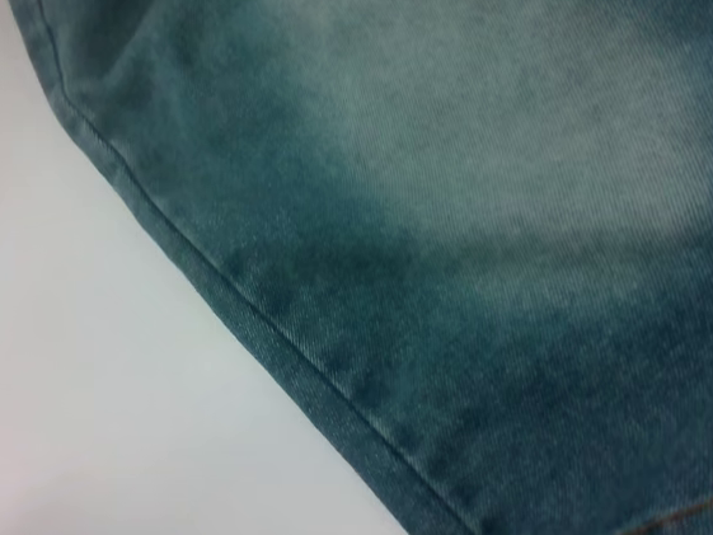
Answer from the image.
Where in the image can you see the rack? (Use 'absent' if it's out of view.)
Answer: absent
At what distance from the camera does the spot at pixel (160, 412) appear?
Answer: ~270 millimeters.
